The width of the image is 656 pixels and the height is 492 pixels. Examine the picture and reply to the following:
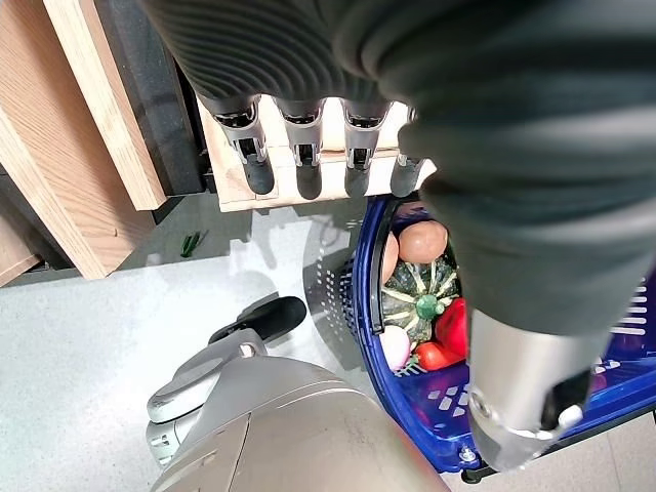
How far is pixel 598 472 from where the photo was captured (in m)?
0.767

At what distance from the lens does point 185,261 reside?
62.9cm

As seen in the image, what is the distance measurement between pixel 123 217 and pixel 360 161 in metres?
0.195

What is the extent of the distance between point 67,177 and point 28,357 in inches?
22.96

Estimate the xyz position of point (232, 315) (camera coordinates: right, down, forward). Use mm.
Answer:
(-203, 100, 640)

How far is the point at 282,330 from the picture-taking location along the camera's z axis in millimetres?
608

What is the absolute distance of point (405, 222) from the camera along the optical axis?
494 mm

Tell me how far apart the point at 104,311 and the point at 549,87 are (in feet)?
2.397

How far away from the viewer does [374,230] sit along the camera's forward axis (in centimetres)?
34.9

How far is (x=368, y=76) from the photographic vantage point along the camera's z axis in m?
0.063

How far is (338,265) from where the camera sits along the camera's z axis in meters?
0.677

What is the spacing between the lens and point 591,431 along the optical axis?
36.4cm

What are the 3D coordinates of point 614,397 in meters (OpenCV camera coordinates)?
(0.341, 0.161, 0.390)

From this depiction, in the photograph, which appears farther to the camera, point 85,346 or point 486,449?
point 85,346

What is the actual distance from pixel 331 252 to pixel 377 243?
0.329 m

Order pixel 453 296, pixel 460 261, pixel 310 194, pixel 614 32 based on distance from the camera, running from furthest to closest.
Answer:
pixel 453 296, pixel 310 194, pixel 460 261, pixel 614 32

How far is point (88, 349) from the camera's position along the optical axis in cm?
59.6

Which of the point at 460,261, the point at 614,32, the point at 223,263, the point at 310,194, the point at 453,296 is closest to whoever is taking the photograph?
the point at 614,32

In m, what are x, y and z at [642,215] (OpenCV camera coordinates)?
(0.040, -0.006, 0.042)

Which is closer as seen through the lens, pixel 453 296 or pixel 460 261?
pixel 460 261

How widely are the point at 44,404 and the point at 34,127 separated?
0.632m

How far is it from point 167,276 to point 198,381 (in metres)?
0.394
